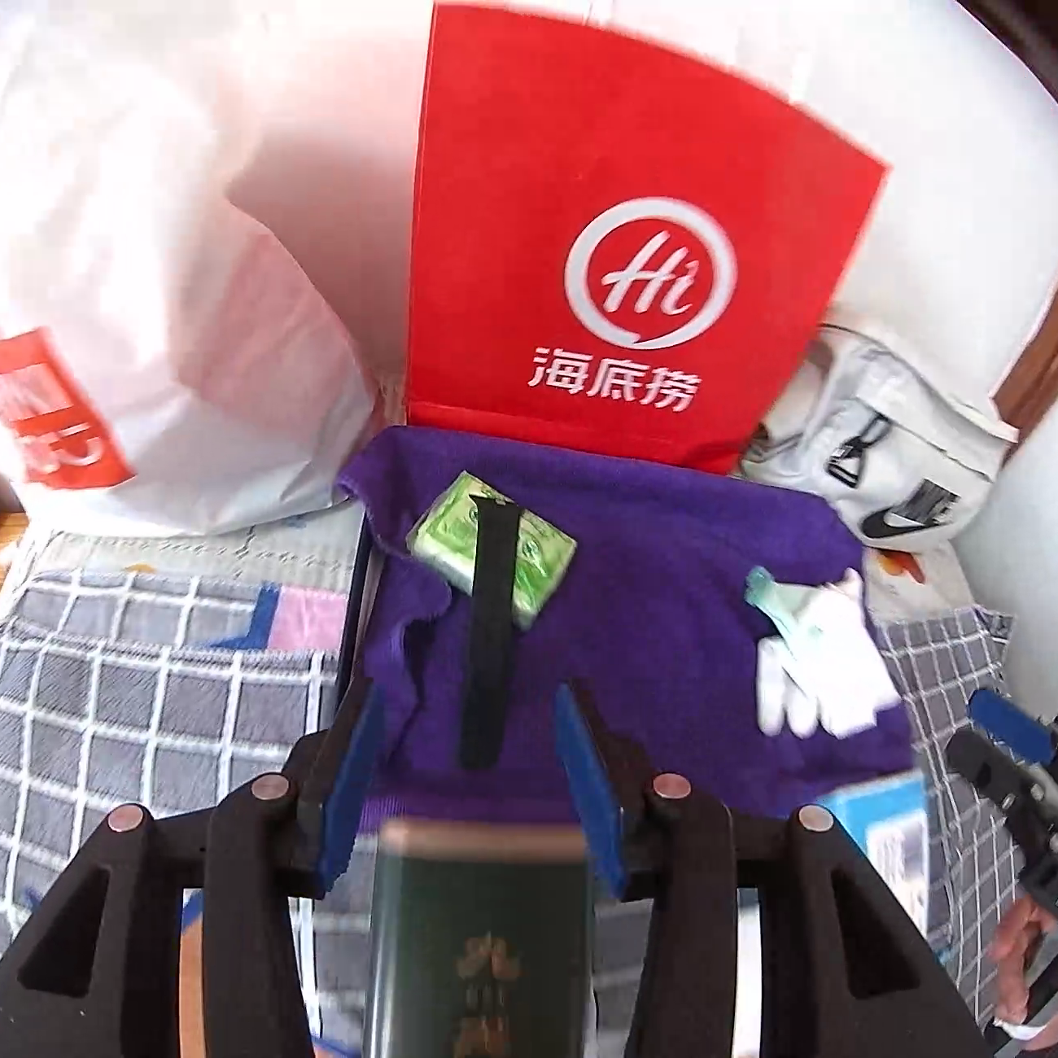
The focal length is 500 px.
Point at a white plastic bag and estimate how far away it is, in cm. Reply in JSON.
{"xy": [136, 269], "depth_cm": 11.3}
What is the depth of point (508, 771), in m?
0.22
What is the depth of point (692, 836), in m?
0.06
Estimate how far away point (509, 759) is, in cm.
22.4
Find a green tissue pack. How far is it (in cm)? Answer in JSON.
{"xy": [544, 553], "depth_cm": 25.9}
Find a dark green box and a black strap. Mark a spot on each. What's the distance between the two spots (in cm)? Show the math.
Dark green box: at (482, 937), depth ≈ 13.3 cm
Black strap: at (490, 644), depth ≈ 23.9 cm
Gap across the image ≈ 8.6 cm
Depth gap = 23.9 − 13.3 = 10.6 cm
Straight-line distance = √(gap across the image² + depth gap²) = √(8.6² + 10.6²) = 13.6 cm
